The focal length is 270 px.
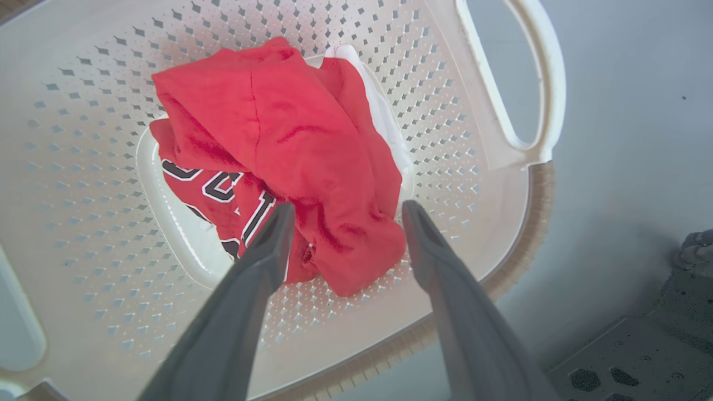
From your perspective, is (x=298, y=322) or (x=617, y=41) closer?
(x=298, y=322)

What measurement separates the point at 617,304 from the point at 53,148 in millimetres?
587

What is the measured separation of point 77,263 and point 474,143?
0.914 feet

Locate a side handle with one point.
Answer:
(552, 83)

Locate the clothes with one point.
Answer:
(290, 139)

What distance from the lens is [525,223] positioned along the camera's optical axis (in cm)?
16.5

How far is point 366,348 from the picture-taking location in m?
0.15

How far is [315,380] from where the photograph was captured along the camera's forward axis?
13.5 cm

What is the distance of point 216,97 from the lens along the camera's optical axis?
0.16 meters

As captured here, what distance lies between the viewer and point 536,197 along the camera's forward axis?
0.533 feet

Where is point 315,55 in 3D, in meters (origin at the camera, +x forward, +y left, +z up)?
(0.253, 0.035, 0.127)

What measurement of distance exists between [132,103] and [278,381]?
0.745 ft

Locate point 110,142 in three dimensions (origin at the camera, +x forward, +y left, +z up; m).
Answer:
(0.207, 0.188, 0.039)

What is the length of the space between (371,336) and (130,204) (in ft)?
0.70

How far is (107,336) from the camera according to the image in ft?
0.50

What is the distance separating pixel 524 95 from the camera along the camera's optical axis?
30.6 cm

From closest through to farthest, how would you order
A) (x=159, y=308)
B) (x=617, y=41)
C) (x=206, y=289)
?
1. (x=159, y=308)
2. (x=206, y=289)
3. (x=617, y=41)

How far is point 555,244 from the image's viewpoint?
0.33 metres

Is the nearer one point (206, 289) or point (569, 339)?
point (206, 289)
